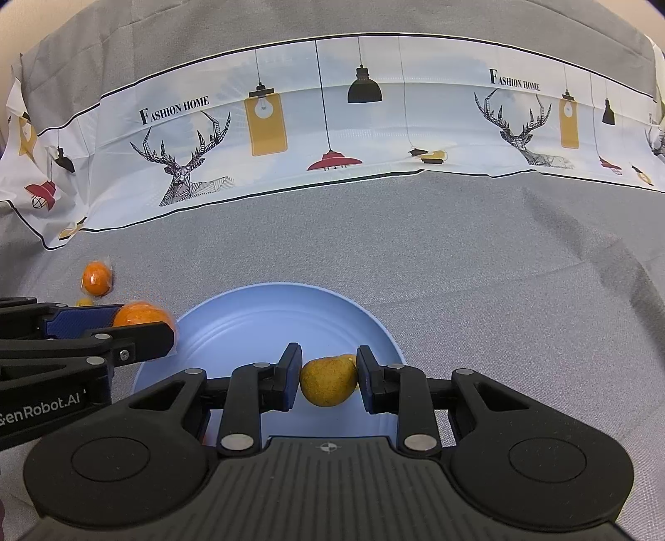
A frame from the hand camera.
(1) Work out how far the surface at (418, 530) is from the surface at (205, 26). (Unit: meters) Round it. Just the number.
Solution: 0.59
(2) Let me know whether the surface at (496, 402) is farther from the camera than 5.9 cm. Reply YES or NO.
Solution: YES.
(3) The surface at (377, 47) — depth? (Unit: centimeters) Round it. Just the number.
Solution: 40
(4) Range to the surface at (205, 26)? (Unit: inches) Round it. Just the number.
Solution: 14
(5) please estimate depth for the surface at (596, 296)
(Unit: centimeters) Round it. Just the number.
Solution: 24
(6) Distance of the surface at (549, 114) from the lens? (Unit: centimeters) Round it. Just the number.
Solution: 45
